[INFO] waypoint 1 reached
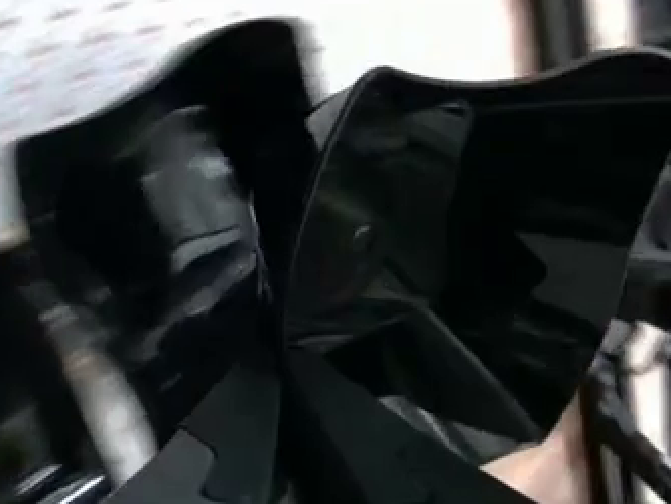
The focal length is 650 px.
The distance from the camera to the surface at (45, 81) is 0.170 m.
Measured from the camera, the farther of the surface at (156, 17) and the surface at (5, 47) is the surface at (156, 17).
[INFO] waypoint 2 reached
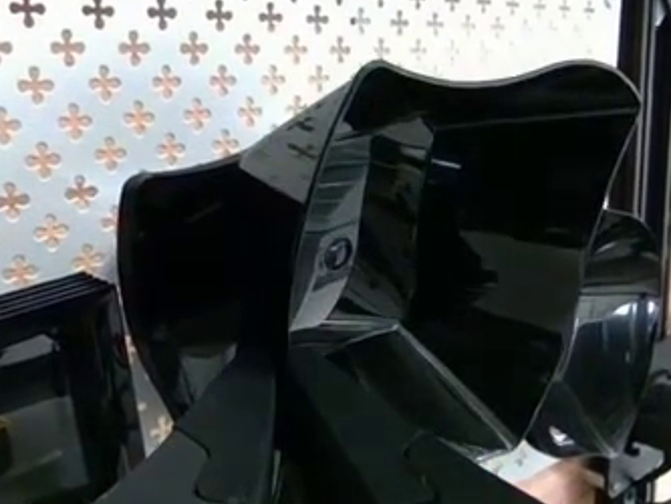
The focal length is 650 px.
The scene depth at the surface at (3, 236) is 0.164 m.
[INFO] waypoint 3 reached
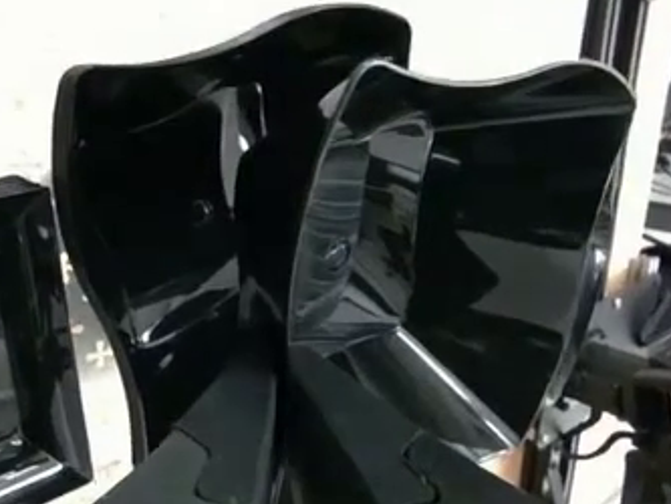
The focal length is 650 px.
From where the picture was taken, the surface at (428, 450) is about 0.073 m away.
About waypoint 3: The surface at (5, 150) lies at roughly 0.132 m from the camera.
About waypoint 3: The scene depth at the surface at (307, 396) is 0.088 m.
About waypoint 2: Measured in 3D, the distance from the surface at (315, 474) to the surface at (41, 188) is 0.125 m.
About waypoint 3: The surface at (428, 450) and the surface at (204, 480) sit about 0.025 m from each other.
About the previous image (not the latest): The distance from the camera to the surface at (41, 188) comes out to 0.170 m.
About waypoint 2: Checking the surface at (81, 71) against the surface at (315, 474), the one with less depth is the surface at (315, 474).
